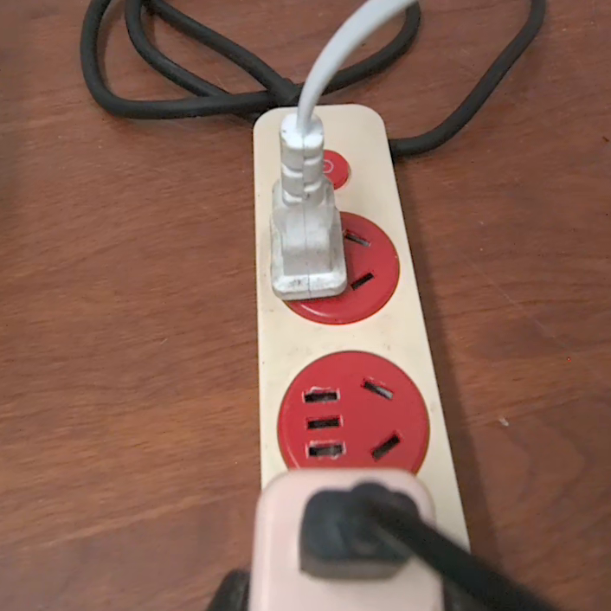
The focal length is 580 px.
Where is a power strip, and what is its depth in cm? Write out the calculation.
Location: (345, 415)
Endpoints: (258, 350), (422, 317)
Size in pixels = √((422 - 258)² + (350 - 317)²) = 167 px
Physical size ≈ 4.7 cm
Depth = focal length · physical size / size in pixels = 580 · 4.7 / 167 = 16.3 cm
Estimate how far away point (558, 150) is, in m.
0.226
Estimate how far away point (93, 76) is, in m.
0.233
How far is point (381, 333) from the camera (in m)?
0.164
